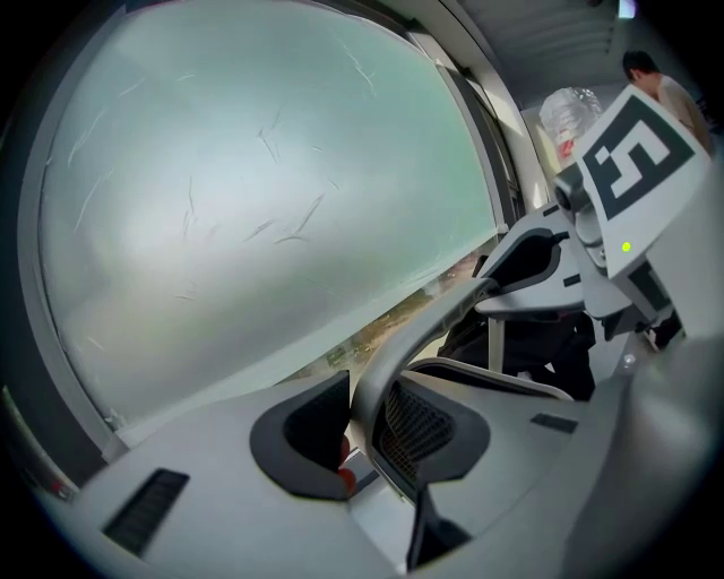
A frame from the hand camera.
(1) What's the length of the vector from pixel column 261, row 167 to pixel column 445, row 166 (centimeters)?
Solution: About 59.4 cm.
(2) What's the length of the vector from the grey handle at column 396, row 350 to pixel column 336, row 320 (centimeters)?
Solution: About 21.8 cm.
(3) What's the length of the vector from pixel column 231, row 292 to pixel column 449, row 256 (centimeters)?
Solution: About 56.6 cm.
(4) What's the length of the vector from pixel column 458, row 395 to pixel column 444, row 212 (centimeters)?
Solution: About 56.3 cm.
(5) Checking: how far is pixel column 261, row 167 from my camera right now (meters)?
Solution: About 0.211 m.
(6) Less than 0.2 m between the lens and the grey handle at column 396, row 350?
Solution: Yes.
